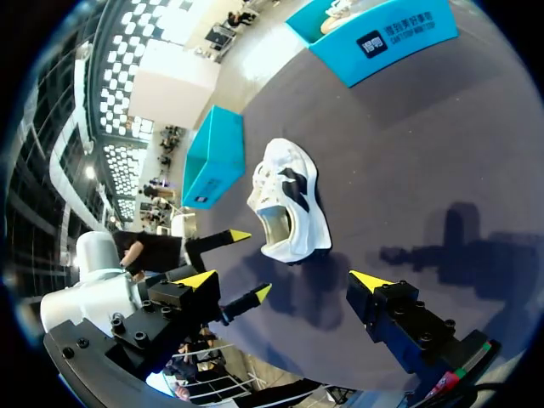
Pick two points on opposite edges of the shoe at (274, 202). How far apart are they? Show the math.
True span ~ 12.6 cm
Edges: (251, 207), (314, 195)
Apparent span = sqrt((314 - 251)**2 + (207 - 195)**2) = 64 px
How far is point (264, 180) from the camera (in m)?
0.335
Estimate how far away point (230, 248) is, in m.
0.615
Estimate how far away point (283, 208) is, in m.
0.329
